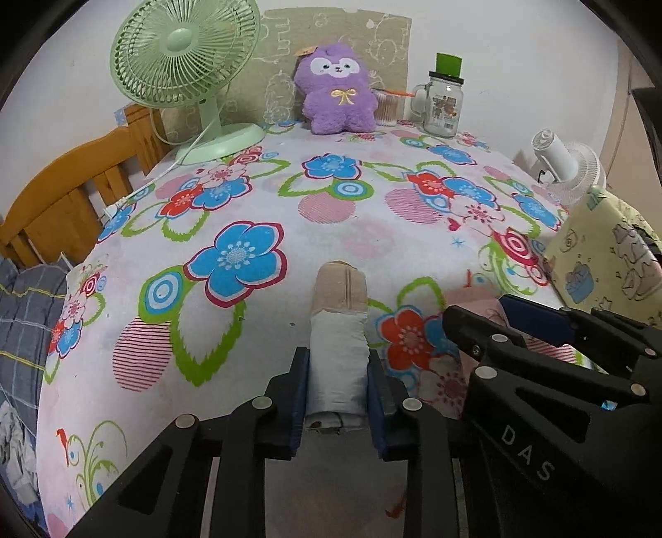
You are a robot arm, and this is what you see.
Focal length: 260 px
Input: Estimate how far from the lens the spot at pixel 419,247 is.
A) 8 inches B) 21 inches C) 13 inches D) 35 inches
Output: A)
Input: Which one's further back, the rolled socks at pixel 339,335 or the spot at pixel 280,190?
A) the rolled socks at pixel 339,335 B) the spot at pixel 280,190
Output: B)
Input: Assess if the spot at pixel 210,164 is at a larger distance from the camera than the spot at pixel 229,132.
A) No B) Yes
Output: A)
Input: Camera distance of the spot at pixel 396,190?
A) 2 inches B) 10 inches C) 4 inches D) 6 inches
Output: B)
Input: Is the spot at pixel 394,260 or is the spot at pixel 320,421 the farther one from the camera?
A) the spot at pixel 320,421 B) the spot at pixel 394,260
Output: B)
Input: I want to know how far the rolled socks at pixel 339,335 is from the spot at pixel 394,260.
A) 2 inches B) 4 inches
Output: B)
